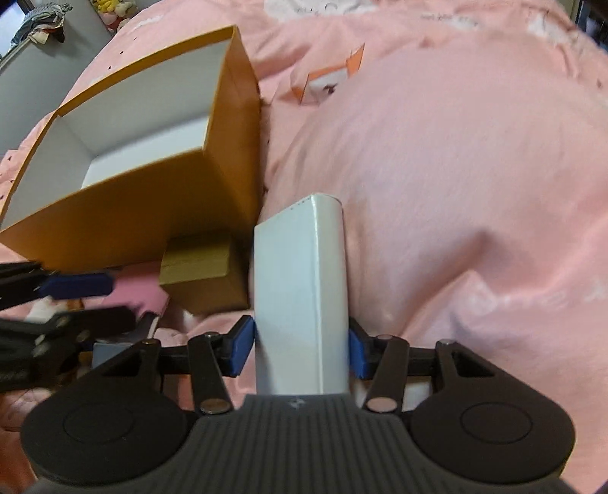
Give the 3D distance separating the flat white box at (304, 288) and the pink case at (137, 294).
Just about 203 millimeters.
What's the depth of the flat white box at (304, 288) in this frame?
Roughly 122 millimeters.
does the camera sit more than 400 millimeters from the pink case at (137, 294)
No
